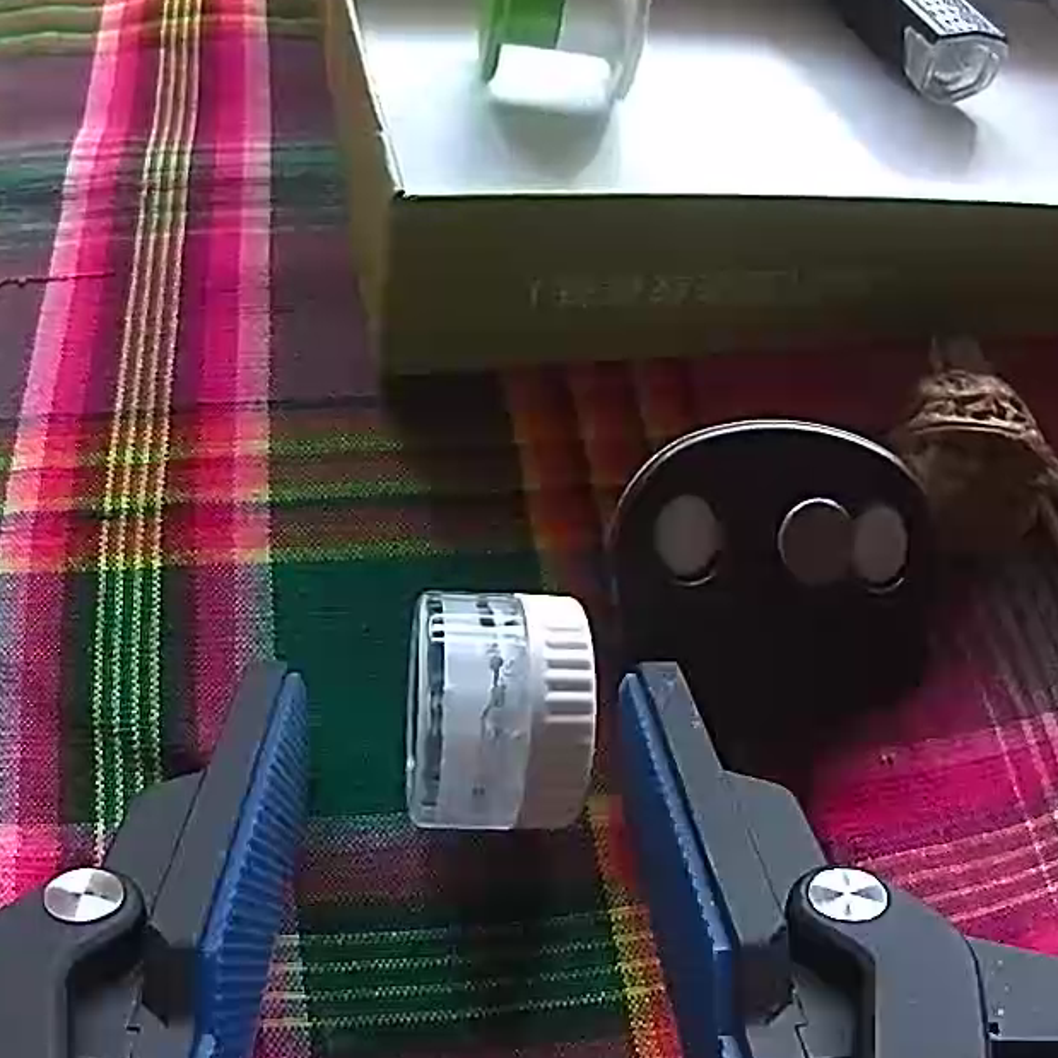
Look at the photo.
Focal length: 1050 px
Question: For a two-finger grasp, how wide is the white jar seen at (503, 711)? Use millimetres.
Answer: I'd say 20 millimetres.

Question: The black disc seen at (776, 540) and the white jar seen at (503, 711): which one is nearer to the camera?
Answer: That's the white jar.

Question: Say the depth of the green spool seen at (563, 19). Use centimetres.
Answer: That's 20.0 centimetres.

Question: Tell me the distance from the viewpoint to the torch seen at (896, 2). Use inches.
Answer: I'd estimate 8.9 inches.

